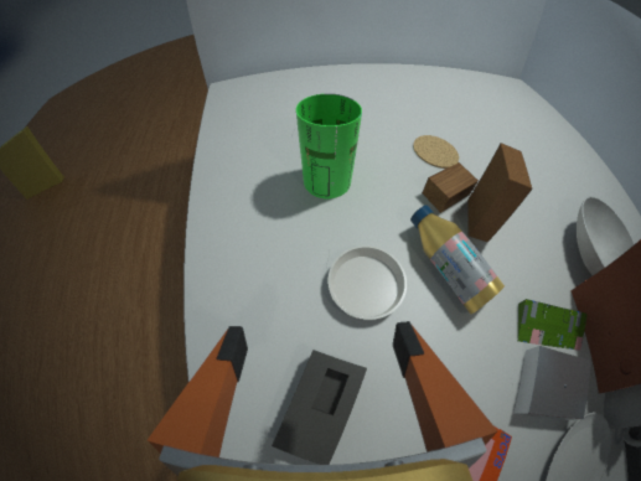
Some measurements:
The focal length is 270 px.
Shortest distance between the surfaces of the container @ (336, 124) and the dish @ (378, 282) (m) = 0.089
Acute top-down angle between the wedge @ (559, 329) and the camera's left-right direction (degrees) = 18
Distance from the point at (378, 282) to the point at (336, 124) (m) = 0.211
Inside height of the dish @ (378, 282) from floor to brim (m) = 0.014
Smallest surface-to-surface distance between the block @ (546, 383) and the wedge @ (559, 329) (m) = 0.010
